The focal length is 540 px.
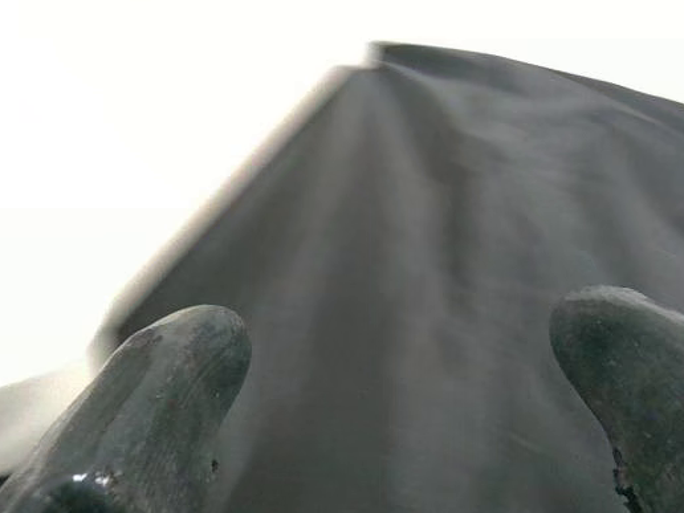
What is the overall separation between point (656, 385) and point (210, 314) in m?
0.07

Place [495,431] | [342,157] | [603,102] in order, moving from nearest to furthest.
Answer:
[495,431] → [342,157] → [603,102]

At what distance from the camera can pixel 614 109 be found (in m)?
0.42

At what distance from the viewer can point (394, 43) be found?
1.784 feet

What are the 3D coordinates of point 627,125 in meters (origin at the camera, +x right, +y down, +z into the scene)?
(0.214, -0.098, 0.394)

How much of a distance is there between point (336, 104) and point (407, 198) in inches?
5.61

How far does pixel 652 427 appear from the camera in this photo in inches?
2.80

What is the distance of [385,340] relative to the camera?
0.18 metres

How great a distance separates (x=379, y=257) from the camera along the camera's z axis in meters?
0.22

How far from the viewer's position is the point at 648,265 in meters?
0.23

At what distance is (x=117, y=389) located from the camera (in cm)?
6.8

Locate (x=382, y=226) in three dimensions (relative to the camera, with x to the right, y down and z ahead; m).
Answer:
(0.018, -0.014, 0.243)

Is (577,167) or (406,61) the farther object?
(406,61)

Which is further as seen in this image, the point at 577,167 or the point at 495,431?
the point at 577,167

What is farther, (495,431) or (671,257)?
(671,257)

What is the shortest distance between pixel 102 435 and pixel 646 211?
0.973 feet

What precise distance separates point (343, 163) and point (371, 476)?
0.650 ft

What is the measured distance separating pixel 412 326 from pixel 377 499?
69mm

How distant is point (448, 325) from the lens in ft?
0.62

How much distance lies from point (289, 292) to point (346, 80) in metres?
0.28

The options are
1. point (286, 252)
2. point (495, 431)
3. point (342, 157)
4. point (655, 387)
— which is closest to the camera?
point (655, 387)

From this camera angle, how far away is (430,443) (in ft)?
0.47

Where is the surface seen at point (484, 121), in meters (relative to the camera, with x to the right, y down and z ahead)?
(0.100, -0.095, 0.375)
